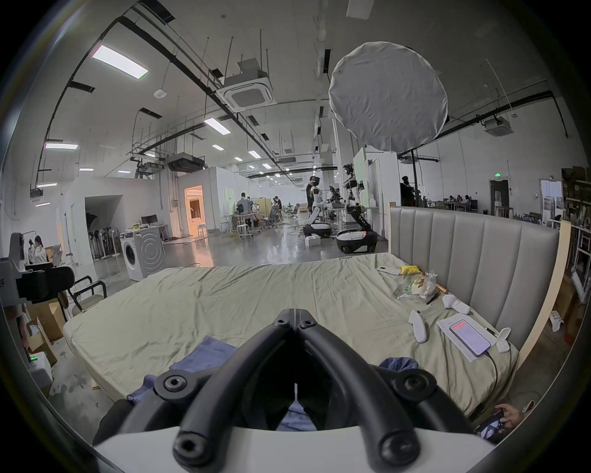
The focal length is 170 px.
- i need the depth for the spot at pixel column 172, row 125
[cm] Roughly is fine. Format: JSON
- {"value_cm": 518}
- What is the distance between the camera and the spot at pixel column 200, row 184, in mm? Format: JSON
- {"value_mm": 6893}
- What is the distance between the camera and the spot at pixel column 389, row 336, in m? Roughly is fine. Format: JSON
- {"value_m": 0.44}
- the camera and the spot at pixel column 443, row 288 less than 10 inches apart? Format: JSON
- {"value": false}
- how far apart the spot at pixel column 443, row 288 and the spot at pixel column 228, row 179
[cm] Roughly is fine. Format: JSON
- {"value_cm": 843}
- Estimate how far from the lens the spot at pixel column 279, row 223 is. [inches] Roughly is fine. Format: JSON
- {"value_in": 288}
